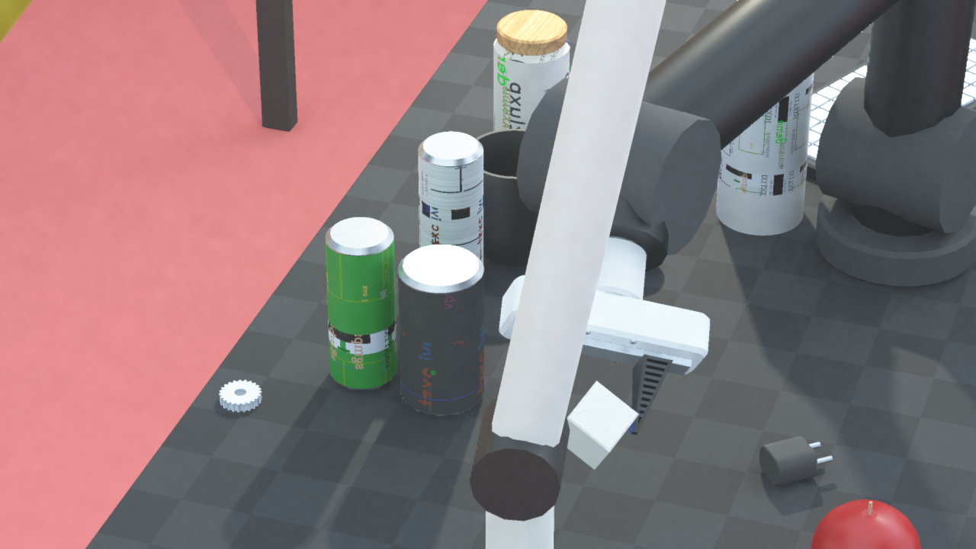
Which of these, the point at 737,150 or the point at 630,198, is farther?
the point at 737,150

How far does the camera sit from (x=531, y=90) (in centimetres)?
240.5

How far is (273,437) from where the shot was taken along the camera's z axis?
6.839 feet

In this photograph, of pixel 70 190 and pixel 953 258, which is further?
pixel 70 190

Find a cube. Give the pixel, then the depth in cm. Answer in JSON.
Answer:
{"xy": [598, 425], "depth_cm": 188.1}

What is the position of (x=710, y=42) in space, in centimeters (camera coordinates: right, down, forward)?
(16.6, -17.4, 201.7)

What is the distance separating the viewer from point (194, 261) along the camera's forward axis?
13.260 feet

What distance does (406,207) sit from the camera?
2.368 meters

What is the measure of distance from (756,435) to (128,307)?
1.991 metres

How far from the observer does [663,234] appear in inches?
76.75

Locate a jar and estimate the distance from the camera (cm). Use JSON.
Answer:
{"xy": [527, 64], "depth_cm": 239.1}

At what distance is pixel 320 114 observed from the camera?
441.3 cm

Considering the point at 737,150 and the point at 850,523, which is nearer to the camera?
the point at 850,523

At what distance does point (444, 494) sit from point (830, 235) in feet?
1.484

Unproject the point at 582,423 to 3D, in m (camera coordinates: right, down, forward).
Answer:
(0.066, 0.104, 1.878)

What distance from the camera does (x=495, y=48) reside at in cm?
241.2

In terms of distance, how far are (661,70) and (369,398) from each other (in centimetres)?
35.6

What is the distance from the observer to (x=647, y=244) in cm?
194.9

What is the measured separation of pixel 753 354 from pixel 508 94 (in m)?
0.382
